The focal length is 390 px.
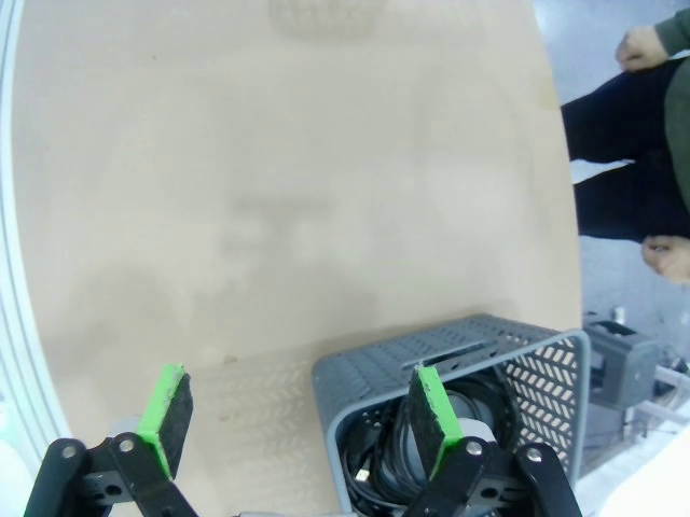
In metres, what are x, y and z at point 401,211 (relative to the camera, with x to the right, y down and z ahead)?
(0.052, -0.052, 0.357)

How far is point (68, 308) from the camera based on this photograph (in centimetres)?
29.4

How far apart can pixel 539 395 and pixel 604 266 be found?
1.57 metres

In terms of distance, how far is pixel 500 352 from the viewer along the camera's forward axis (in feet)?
0.86

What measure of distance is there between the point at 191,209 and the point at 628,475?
2.40 meters

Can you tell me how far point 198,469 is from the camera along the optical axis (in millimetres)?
334

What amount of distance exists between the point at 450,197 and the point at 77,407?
42.3cm

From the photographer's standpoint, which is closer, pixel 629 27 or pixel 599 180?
pixel 599 180

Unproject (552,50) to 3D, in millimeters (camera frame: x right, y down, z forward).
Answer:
(912, -960, 1365)

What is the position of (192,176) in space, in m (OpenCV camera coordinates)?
(-0.131, -0.078, 0.311)

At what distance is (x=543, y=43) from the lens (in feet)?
1.25

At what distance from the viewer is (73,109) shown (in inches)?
10.88

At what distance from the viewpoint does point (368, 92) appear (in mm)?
339

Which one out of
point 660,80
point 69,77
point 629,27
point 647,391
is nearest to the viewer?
point 69,77

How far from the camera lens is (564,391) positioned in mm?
303

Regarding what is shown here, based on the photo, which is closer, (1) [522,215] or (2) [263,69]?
(2) [263,69]

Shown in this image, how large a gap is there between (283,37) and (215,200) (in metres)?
0.17

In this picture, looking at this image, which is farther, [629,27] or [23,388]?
[629,27]

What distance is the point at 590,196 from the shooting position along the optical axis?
0.74 m

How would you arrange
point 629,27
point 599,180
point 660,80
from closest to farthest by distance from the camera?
point 660,80 < point 599,180 < point 629,27

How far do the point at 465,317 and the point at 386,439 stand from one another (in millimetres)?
146

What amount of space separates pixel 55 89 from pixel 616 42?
7.605 feet

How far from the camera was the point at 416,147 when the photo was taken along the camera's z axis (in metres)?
0.35
